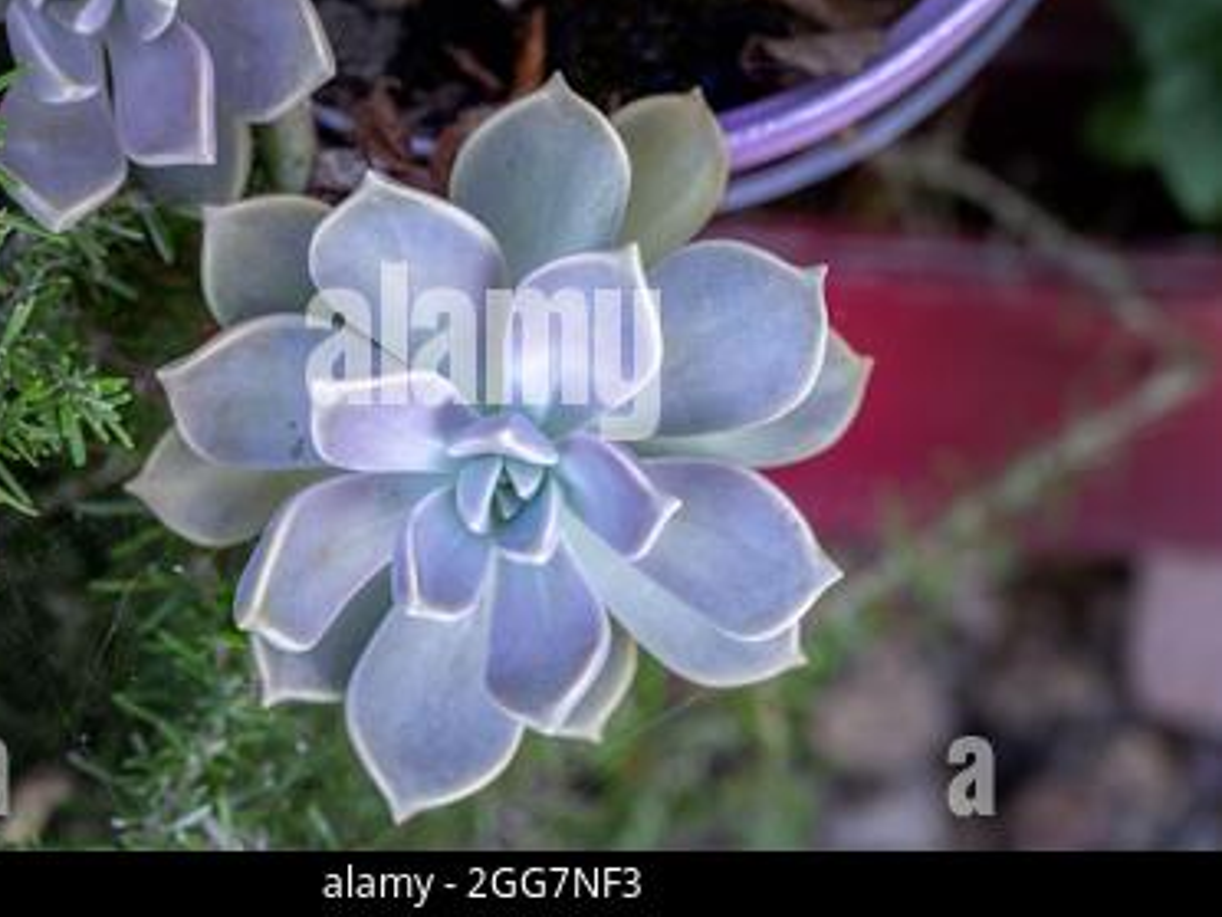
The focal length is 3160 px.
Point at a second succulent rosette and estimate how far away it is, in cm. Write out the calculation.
Position in the image: (507, 461)
Opposite edges: (238, 619), (770, 258)
Apparent span = √((770 - 238)² + (619 - 258)²) = 643 px
True span ≈ 9.2 cm
Depth = focal length · true span / apparent span = 3160 · 9.2 / 643 = 45.2 cm
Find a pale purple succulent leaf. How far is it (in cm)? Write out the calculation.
Position in the image: (678, 622)
Opposite edges: (569, 543), (770, 678)
Apparent span = √((770 - 569)² + (678 - 543)²) = 242 px
True span ≈ 3.5 cm
Depth = focal length · true span / apparent span = 3160 · 3.5 / 242 = 45.7 cm
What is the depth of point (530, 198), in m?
0.46
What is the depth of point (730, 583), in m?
0.45
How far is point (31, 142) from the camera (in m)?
0.46
